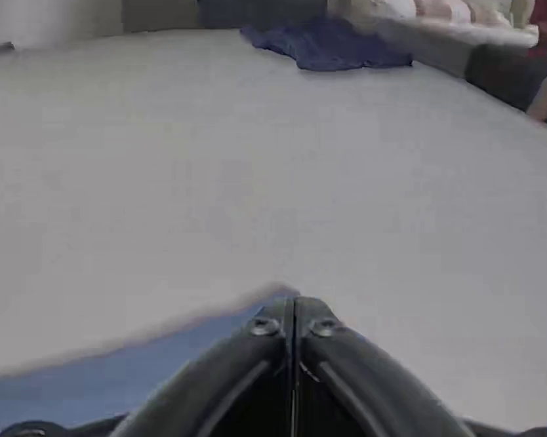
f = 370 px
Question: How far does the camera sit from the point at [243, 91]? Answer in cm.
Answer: 60.2 centimeters

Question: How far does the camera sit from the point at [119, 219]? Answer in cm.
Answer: 31.3 centimeters

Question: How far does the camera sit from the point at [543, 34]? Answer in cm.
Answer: 119.9 centimeters

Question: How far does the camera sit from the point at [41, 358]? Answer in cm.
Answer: 19.5 centimeters

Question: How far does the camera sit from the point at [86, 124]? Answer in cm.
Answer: 47.4 centimeters

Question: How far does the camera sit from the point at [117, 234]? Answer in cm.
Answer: 29.7 centimeters

